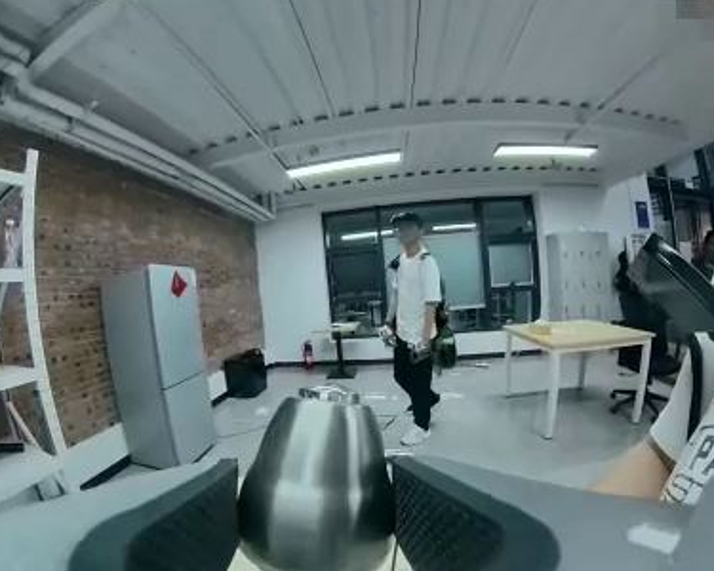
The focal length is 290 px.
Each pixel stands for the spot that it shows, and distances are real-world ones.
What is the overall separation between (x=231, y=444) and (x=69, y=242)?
197.4 cm

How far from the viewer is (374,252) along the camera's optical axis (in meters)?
4.691

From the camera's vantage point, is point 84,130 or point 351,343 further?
point 351,343

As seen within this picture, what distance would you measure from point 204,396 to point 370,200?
3692 millimetres

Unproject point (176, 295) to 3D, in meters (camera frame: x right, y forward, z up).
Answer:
(-1.229, 1.716, -0.046)

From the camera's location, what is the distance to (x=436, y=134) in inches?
120.63

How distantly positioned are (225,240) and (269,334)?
68.34 inches

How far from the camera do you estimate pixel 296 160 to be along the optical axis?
11.004ft

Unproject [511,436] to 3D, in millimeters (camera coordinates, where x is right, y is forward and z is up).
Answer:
(1268, 1997, -1156)

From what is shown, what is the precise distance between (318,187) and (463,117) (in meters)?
2.534

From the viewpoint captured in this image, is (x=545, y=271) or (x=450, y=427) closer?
(x=450, y=427)

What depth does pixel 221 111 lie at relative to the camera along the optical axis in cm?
210.3

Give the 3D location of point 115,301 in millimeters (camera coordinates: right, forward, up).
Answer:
(-1622, 1523, -65)

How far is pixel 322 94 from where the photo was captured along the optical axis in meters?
2.150

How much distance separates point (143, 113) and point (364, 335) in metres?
4.003

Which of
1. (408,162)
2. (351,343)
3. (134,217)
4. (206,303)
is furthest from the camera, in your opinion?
(351,343)

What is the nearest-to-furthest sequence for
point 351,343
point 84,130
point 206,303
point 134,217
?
point 84,130 → point 134,217 → point 206,303 → point 351,343

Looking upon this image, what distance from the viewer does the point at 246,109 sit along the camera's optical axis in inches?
84.95

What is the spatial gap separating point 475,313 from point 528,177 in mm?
2287

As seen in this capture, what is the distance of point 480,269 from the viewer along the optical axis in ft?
15.172

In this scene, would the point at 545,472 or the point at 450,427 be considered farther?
the point at 450,427

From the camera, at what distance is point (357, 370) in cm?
409.6

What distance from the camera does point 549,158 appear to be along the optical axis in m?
3.690
